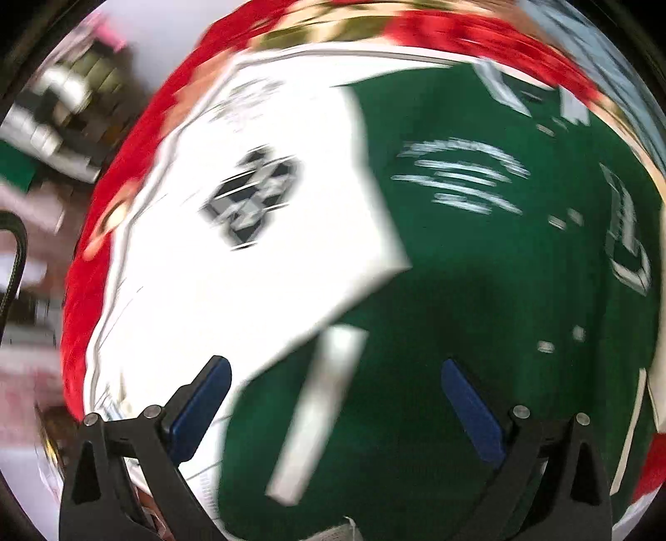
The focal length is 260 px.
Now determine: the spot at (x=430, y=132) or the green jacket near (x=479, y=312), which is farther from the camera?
The spot at (x=430, y=132).
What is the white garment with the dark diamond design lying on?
It is lying on top of a fluffy red fabric with tan patterned areas.
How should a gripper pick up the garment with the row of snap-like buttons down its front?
Pinch a fold of the fabric gently, away from the buttons and lettering, and lift it slowly.
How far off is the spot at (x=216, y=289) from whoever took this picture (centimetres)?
26.0 centimeters.
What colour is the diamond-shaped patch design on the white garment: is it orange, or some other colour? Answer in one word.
Black
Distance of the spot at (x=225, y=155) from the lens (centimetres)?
31.1 centimeters.
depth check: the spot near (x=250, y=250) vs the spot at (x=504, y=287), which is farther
The spot near (x=250, y=250).
